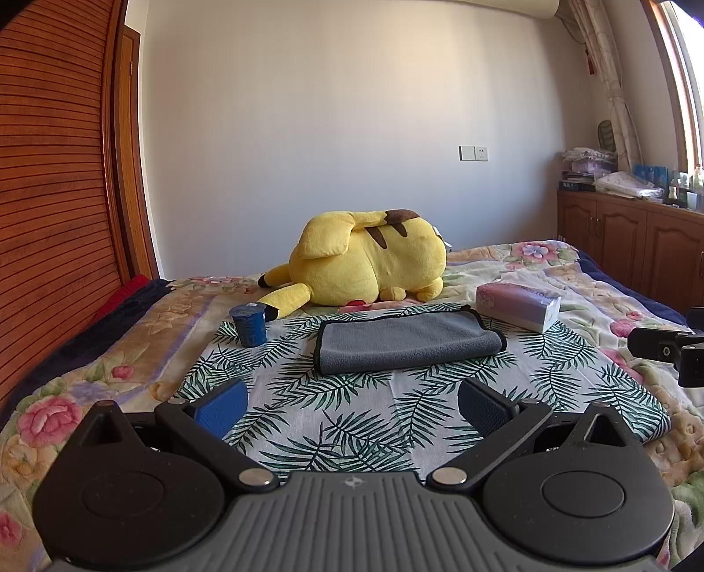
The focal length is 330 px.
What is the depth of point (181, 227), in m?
1.69
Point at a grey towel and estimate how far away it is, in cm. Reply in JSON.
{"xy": [407, 342], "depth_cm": 51.5}
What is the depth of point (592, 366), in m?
0.40
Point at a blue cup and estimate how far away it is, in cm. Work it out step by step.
Location: (250, 325)
Edges: (234, 327), (266, 323)
Size in pixels = sqrt((266 - 234)^2 + (327 - 323)^2) = 32 px
Physical size: about 5.7 cm
Depth = focal length * physical size / size in pixels = 330 * 5.7 / 32 = 58.8 cm
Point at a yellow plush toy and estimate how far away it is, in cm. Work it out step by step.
Location: (365, 273)
Edges: (348, 211), (358, 303)
Size in pixels = sqrt((358 - 348)^2 + (303 - 211)^2) = 93 px
Physical size: about 22.0 cm
Depth = focal length * physical size / size in pixels = 330 * 22.0 / 93 = 78.1 cm
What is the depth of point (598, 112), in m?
1.42
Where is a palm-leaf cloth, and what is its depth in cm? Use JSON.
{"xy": [352, 400], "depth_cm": 40.4}
